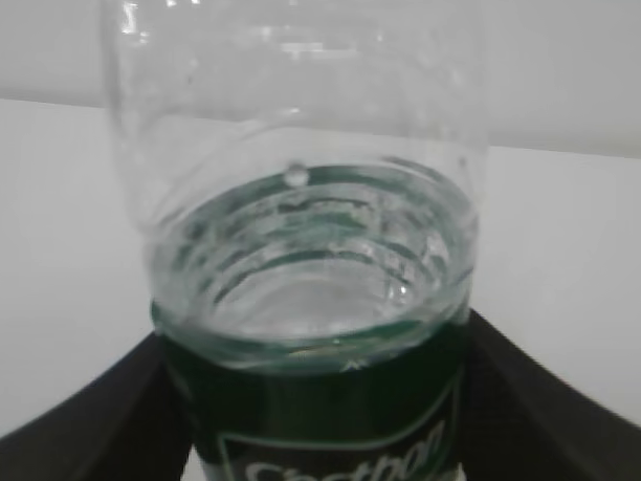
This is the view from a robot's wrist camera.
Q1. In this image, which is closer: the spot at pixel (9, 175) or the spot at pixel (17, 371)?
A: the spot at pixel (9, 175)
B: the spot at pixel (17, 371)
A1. B: the spot at pixel (17, 371)

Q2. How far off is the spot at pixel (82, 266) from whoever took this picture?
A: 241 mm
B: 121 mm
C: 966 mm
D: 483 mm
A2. A: 241 mm

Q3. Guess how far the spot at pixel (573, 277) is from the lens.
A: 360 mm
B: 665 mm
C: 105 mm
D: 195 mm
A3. D: 195 mm

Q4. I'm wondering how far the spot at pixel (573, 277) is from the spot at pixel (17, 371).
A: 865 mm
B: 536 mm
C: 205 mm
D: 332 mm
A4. C: 205 mm

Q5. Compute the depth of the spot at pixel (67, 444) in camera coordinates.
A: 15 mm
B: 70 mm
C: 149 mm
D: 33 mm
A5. B: 70 mm

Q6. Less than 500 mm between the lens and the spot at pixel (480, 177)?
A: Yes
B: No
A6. A: Yes

